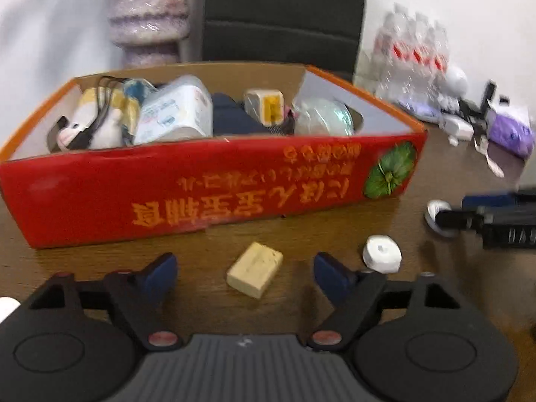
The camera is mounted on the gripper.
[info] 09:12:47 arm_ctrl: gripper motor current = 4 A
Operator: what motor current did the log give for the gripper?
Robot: the log gave a gripper motor current of 4 A.
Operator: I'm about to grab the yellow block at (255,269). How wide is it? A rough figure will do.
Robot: 1in
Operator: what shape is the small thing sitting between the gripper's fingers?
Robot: it's a small rectangular block.
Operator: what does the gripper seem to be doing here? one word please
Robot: grasping
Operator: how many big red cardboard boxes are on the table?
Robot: there's one big red cardboard box.
